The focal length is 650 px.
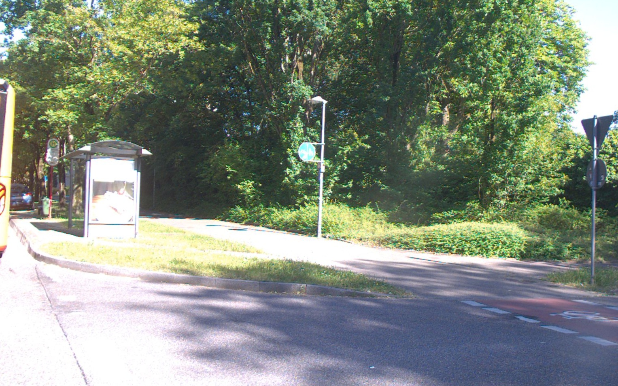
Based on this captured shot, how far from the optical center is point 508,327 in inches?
316

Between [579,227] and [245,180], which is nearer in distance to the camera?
[579,227]

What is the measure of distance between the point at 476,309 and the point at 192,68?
2685cm

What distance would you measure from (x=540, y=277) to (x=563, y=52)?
74.6ft

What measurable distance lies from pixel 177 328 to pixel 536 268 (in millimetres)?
10830

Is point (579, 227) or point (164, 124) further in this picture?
point (164, 124)

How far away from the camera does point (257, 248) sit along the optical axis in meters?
16.9

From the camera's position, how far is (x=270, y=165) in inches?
1251

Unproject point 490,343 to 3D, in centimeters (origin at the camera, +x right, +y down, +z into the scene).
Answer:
(194, 153, 696)

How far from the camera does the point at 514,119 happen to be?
19.6 m

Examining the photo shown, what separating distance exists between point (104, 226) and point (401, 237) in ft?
28.4

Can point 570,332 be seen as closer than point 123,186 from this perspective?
Yes

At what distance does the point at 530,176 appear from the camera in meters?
23.2

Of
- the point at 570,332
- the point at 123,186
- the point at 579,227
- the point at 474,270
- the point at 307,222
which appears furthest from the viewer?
the point at 307,222

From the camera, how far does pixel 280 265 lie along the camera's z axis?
1286 cm

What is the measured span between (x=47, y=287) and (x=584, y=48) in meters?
28.0

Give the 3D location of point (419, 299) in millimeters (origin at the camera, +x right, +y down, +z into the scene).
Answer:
(1739, 1597, 10276)

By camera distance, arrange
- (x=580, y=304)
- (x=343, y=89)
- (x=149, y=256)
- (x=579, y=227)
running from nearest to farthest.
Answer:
(x=580, y=304)
(x=149, y=256)
(x=579, y=227)
(x=343, y=89)

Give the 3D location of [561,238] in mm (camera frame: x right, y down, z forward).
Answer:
(7139, 1220, 18428)

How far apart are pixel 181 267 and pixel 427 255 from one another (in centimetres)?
782

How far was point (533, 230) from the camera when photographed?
65.9 ft

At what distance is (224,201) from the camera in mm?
33517

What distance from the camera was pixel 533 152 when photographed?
20715 mm
